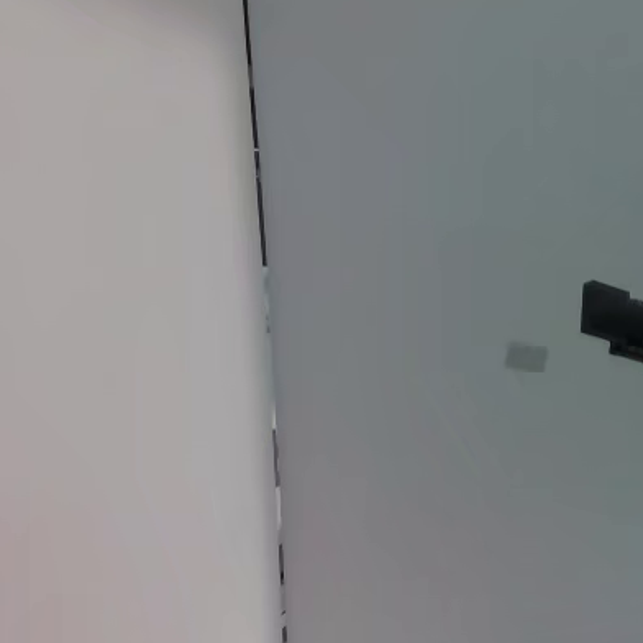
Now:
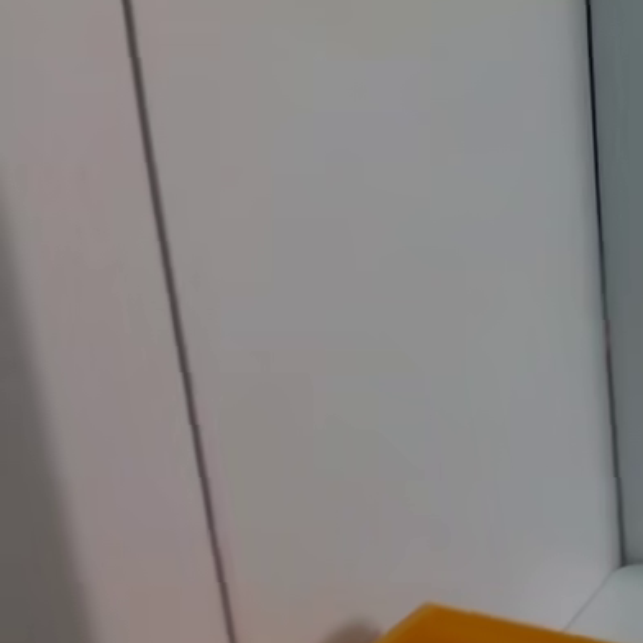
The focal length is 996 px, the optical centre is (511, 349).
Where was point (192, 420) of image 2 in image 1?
out of view
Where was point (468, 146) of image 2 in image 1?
[115, 299]
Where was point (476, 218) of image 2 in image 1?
[123, 365]
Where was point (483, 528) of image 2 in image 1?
out of view
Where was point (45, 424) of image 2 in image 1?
out of view
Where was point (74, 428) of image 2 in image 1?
out of view
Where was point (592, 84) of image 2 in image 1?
[260, 242]
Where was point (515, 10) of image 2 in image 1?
[172, 178]
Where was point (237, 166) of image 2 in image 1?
out of view
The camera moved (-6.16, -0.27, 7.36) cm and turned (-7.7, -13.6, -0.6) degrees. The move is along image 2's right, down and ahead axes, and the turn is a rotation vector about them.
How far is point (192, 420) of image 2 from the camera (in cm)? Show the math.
Match in image 1: out of view, so can't triangulate
Depth ≈ 35.3 cm
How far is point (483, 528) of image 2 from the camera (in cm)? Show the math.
Match in image 1: out of view, so can't triangulate
Depth ≈ 55.1 cm
